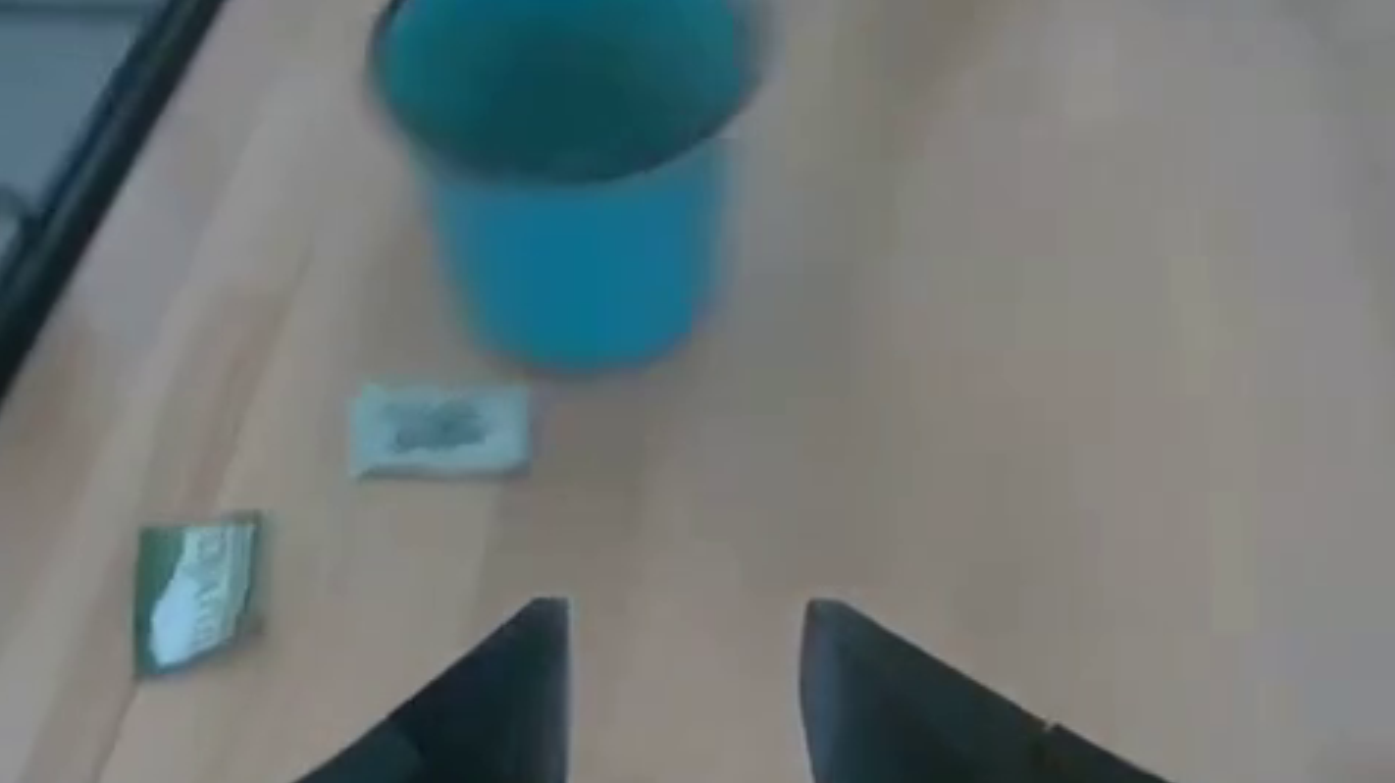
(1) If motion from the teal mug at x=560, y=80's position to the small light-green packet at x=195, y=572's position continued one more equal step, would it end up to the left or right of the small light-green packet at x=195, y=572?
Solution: left
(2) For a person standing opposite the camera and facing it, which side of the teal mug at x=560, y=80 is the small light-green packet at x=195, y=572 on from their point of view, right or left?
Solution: right
